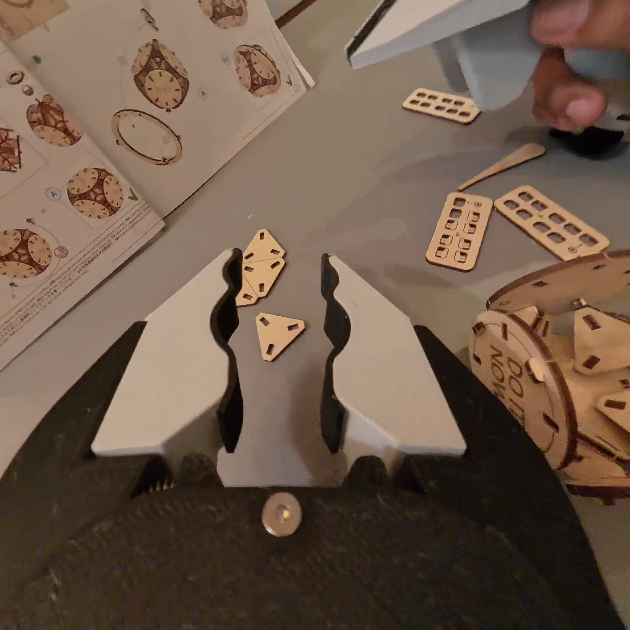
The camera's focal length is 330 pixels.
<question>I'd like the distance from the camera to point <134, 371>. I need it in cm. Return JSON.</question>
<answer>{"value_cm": 7.6}</answer>
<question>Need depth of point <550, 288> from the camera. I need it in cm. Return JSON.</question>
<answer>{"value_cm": 12.9}</answer>
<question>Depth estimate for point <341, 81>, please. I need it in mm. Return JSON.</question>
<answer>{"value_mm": 283}</answer>
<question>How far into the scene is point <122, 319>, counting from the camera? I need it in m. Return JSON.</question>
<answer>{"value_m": 0.208}</answer>
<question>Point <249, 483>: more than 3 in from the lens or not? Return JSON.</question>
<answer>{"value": true}</answer>
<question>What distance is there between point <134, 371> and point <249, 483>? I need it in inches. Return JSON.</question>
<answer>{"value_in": 4.1}</answer>
